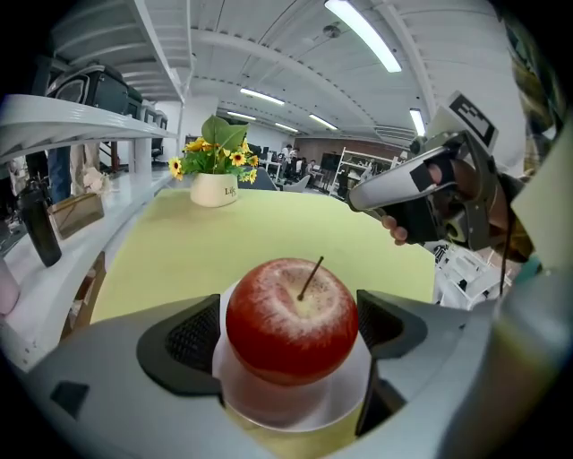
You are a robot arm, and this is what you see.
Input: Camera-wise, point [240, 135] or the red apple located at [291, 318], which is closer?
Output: Should be the red apple located at [291, 318].
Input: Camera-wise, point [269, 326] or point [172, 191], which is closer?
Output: Should be point [269, 326].
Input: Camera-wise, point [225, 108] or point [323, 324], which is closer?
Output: Should be point [323, 324].
